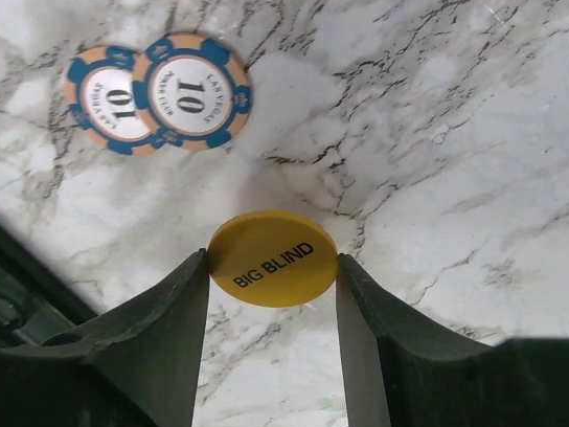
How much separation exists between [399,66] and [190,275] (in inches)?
3.62

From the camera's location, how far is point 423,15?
12.1 cm

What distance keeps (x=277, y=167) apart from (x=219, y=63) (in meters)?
0.044

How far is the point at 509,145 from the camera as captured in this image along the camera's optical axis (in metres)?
0.142

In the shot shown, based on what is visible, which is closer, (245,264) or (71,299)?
(245,264)

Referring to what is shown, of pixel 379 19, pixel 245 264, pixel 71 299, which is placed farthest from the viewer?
pixel 71 299

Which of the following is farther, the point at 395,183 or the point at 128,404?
the point at 395,183

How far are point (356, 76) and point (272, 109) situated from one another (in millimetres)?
31

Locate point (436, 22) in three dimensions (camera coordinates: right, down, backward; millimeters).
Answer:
(46, -58, -122)

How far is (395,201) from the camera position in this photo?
16.0cm

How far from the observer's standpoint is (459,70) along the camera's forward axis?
12.9cm

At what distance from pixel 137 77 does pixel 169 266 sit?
0.298ft

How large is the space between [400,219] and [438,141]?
0.117 feet

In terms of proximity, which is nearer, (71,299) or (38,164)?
(38,164)

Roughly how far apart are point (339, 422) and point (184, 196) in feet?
0.609

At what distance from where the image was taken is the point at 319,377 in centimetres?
23.5

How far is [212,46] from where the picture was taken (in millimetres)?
132

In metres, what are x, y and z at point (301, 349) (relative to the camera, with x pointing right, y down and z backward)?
(0.009, 0.073, -0.222)

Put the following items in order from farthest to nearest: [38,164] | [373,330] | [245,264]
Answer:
[38,164] > [245,264] > [373,330]

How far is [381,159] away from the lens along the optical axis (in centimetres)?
15.0

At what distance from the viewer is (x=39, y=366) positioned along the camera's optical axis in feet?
0.149

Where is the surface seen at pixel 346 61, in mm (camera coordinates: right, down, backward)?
(20, -49, -131)

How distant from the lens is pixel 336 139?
0.485 ft
